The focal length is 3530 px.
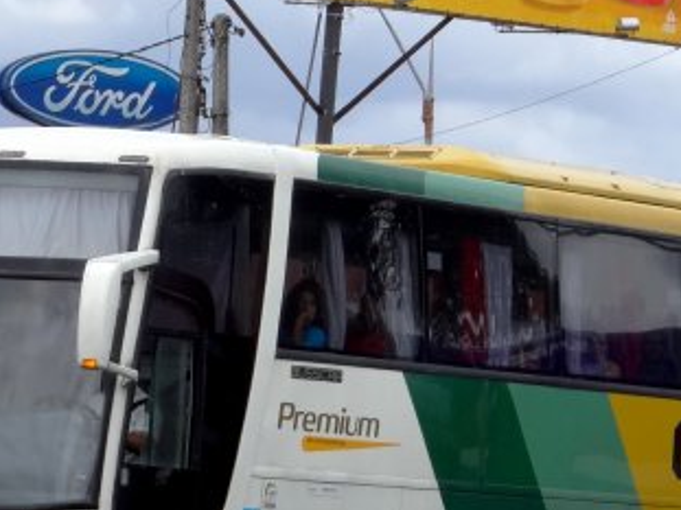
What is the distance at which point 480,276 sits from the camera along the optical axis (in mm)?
21402

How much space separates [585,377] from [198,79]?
21.4 m

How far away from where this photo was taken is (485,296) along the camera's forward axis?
21.4m

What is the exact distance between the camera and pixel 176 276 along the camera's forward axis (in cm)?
1914

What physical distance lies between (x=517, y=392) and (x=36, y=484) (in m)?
4.02

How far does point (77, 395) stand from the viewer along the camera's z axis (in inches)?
734

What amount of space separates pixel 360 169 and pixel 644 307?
3012mm

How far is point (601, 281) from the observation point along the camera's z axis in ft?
73.6

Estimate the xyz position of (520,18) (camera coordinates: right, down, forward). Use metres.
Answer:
(2.35, -3.10, 46.26)

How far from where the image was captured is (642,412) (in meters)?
22.7

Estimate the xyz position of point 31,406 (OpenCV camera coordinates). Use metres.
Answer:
(-1.64, 0.80, 18.69)

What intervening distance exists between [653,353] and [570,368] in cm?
96

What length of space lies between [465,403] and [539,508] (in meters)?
1.12

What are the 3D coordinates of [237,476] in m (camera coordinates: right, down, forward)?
(-0.57, 1.22, 19.40)

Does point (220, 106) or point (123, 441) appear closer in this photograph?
point (123, 441)

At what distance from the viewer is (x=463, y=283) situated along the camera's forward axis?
2125 cm

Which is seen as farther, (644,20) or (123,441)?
(644,20)

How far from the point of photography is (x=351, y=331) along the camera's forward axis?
20.3 meters

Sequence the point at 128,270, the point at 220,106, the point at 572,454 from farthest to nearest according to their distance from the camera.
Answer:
the point at 220,106, the point at 572,454, the point at 128,270

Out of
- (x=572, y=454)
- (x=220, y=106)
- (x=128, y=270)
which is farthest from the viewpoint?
(x=220, y=106)

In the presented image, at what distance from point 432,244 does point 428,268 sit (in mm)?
185

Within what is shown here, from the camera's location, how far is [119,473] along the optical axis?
18710 millimetres

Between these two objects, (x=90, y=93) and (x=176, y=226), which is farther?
(x=90, y=93)
